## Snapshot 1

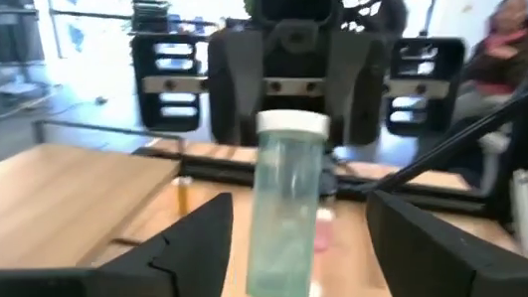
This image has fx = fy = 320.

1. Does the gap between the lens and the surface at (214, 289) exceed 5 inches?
no
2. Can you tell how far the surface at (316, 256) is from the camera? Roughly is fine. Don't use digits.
nineteen inches
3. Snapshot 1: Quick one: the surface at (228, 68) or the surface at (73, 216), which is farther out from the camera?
the surface at (73, 216)
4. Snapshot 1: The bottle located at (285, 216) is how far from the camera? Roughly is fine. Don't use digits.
four inches
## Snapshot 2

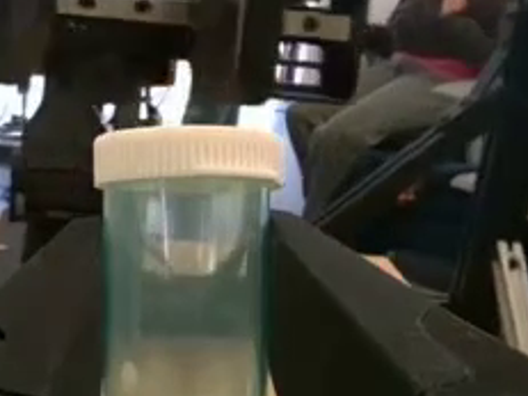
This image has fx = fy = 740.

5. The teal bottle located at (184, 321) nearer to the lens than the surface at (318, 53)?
yes
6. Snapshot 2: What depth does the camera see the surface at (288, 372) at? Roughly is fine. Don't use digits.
four inches
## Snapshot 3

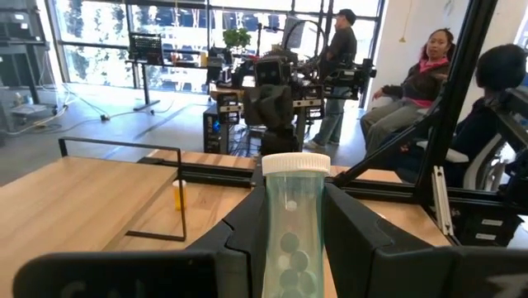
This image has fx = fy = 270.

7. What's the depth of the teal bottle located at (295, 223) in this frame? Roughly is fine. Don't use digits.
four inches
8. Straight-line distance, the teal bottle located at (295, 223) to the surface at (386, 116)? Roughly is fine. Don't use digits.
one hundred one inches
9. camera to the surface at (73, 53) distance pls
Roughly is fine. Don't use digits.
one hundred sixty-four inches
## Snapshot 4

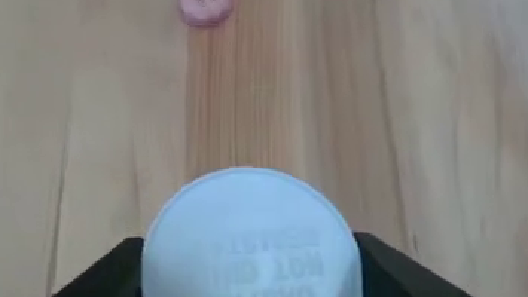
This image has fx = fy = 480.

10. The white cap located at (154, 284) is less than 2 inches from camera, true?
no
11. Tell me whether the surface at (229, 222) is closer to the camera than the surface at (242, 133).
yes
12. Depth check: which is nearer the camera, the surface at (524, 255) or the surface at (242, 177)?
the surface at (242, 177)
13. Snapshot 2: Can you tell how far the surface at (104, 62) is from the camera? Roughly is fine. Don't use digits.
eleven inches
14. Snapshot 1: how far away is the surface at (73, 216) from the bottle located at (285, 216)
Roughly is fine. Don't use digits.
eleven inches
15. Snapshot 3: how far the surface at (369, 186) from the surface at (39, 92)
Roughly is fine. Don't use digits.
one hundred eighty-four inches
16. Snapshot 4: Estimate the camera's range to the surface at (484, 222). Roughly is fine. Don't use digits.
seven inches
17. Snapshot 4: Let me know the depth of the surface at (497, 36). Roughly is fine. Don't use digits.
eight inches
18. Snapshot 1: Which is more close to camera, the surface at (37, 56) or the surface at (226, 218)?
the surface at (226, 218)
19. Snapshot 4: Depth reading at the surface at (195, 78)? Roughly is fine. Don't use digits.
seven inches
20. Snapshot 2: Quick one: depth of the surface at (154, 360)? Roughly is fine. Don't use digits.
four inches
